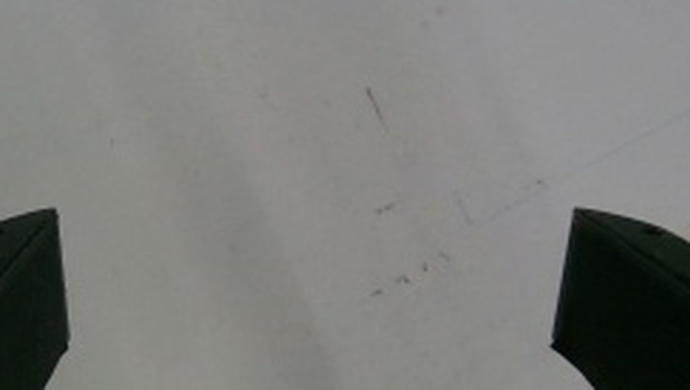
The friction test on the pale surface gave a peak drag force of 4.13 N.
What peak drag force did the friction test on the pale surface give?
The peak drag force was 4.13 N.
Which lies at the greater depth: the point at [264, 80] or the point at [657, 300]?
The point at [264, 80]
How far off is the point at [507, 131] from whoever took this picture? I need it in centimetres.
24.8 cm
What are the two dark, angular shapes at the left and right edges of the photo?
Gripper fingers
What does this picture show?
A robot gripper's two fingers are held open over a plain, pale surface with some small marks and scratches on it.
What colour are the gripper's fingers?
Black
